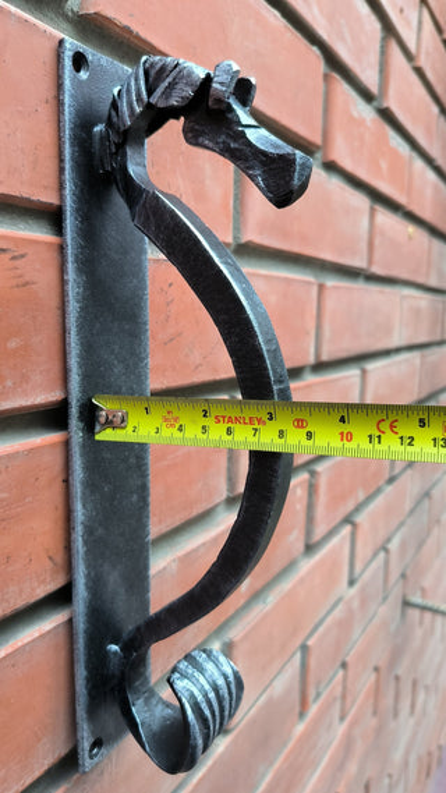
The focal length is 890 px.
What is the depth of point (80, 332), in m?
0.365
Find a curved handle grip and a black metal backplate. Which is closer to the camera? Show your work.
Curved handle grip: at (252, 371), depth ≈ 33.4 cm
Black metal backplate: at (88, 374), depth ≈ 37.1 cm
Comparison: 33.4 < 37.1
Answer: curved handle grip
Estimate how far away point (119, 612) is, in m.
0.398
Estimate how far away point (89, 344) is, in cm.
36.9
